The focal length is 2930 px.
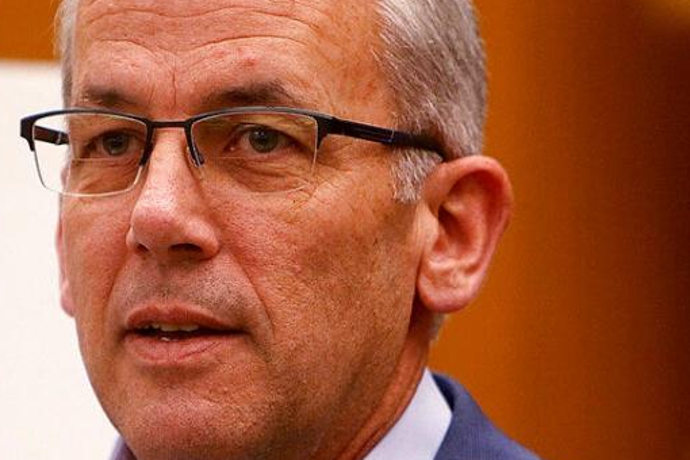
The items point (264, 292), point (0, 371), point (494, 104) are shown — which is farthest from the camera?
point (494, 104)

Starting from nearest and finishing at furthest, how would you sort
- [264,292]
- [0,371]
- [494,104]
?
[264,292]
[0,371]
[494,104]

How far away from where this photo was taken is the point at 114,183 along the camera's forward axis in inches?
146

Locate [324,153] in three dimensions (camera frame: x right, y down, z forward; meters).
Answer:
(-0.03, -0.09, 3.61)

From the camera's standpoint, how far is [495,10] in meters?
7.50

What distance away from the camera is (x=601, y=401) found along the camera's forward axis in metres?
7.56

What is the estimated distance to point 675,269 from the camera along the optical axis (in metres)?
7.58

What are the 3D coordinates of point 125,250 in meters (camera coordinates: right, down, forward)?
(-0.27, 0.03, 3.61)

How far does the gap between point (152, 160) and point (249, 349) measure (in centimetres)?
26

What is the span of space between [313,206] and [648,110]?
4045mm

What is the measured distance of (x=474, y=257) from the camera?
3.98 m

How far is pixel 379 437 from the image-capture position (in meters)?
3.87

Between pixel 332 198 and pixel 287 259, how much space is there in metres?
0.13

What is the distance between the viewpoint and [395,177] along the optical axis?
3729mm

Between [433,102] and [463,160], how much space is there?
107 mm

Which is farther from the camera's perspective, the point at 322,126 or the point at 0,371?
the point at 0,371

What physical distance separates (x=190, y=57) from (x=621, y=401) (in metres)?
4.19

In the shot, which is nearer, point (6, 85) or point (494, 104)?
point (6, 85)

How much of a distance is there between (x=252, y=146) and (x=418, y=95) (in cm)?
33

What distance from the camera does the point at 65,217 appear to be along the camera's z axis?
3.86m

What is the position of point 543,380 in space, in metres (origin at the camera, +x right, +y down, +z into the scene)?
(0.51, 0.39, 7.50)

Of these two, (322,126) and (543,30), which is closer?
(322,126)

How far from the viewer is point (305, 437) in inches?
143
